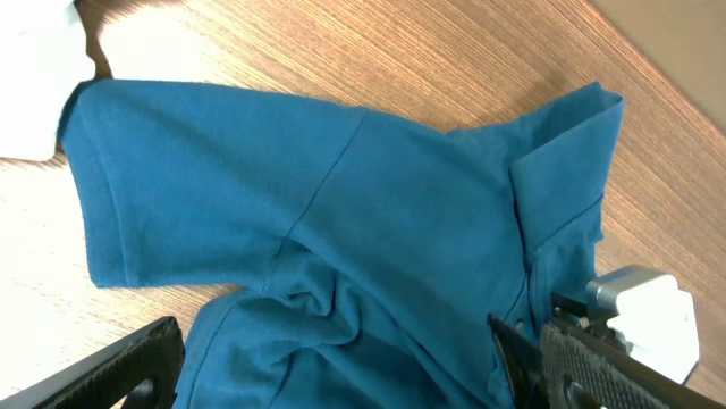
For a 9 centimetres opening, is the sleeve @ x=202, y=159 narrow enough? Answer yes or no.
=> no
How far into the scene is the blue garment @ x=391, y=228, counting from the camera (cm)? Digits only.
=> 28.3
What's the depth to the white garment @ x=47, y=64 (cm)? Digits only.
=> 22.6
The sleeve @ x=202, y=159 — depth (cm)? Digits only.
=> 24.3
